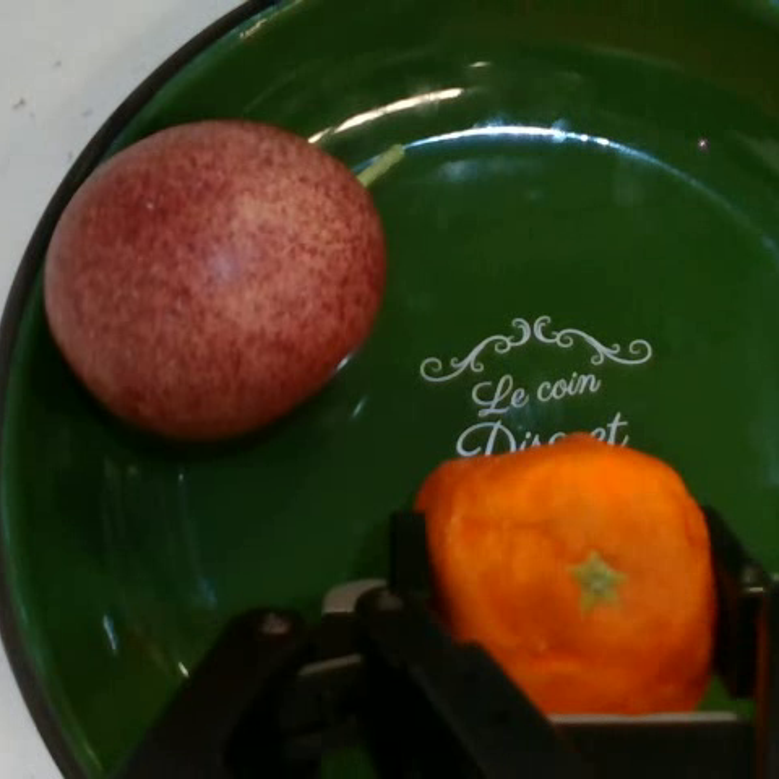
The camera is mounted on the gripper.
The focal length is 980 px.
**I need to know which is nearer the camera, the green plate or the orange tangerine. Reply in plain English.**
For the green plate versus the orange tangerine, closer to the camera is the orange tangerine.

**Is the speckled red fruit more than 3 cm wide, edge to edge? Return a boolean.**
True

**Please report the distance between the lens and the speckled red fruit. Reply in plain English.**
The image puts the speckled red fruit at a depth of 17.2 cm.

